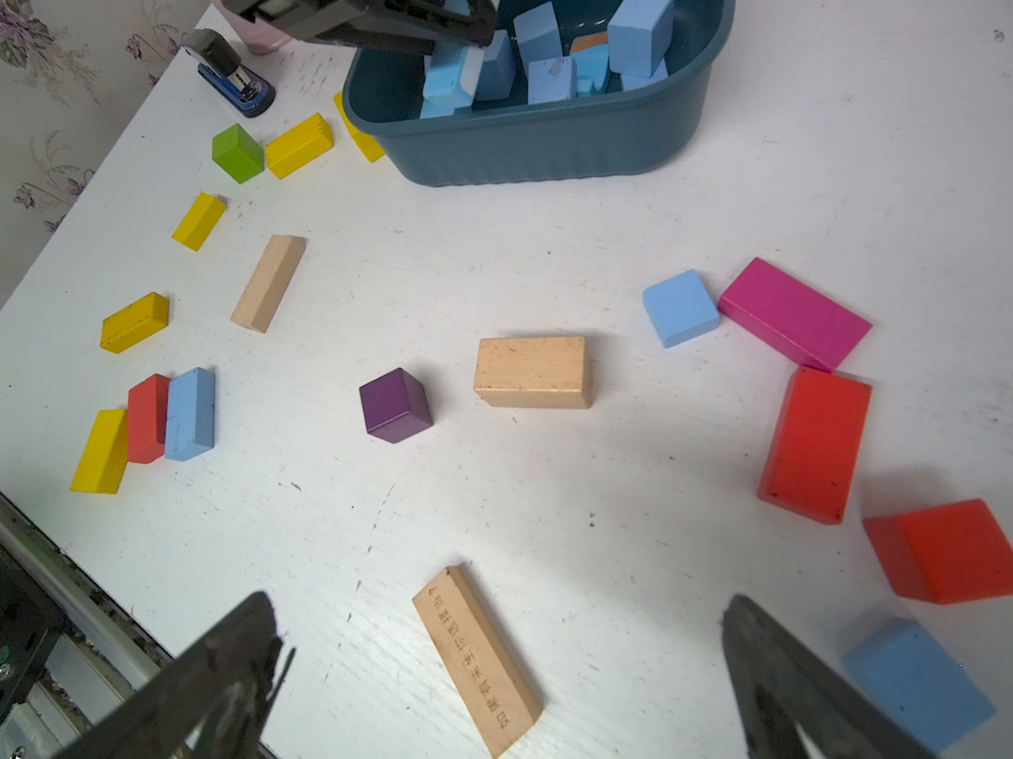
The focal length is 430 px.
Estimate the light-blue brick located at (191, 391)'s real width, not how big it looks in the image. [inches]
1.4 in
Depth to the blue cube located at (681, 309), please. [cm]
22.8 cm
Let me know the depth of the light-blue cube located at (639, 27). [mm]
258 mm
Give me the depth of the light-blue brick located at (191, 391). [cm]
31.9 cm
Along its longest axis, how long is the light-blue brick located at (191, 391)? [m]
0.063 m
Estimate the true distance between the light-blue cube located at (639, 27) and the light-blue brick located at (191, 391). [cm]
38.2 cm
